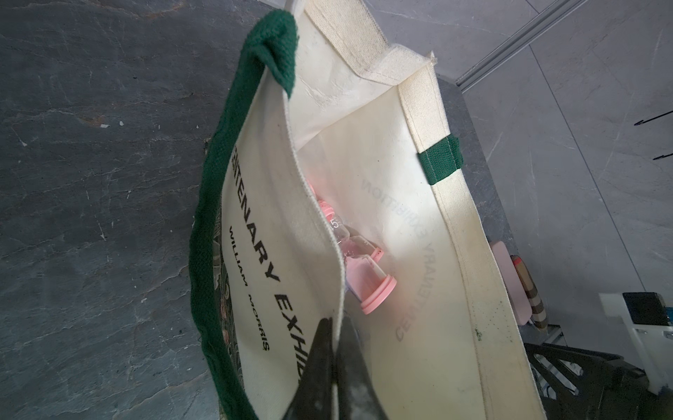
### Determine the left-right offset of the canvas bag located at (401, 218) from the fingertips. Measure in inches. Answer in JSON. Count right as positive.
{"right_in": 2.8}

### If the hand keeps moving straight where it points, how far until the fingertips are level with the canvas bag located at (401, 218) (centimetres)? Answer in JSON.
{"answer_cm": 16.0}

